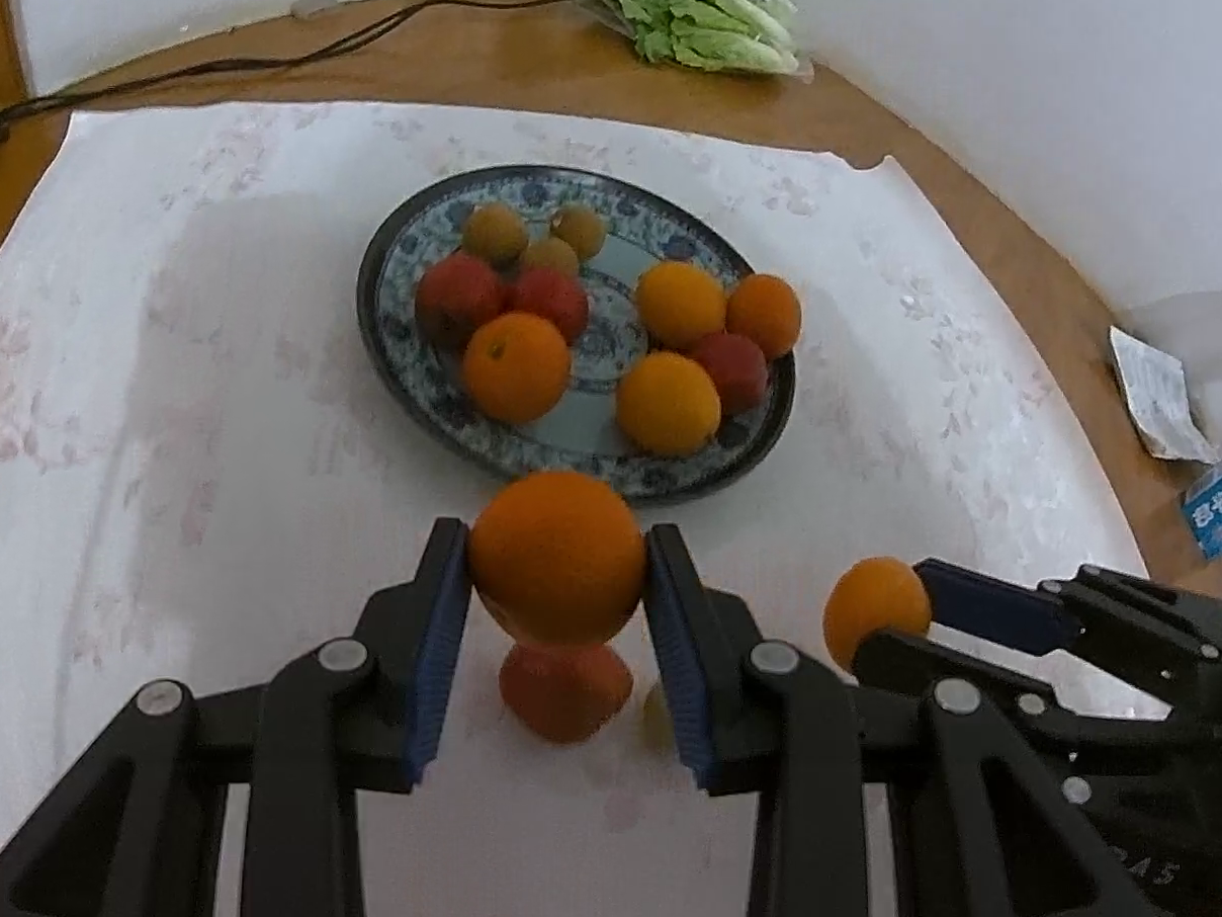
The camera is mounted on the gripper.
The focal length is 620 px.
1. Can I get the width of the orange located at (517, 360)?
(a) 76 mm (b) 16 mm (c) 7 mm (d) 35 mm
(d) 35 mm
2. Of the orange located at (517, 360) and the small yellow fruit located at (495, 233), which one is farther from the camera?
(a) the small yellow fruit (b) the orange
(a) the small yellow fruit
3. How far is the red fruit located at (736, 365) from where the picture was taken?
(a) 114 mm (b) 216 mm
(b) 216 mm
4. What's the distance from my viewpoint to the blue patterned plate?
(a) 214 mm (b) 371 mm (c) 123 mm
(a) 214 mm
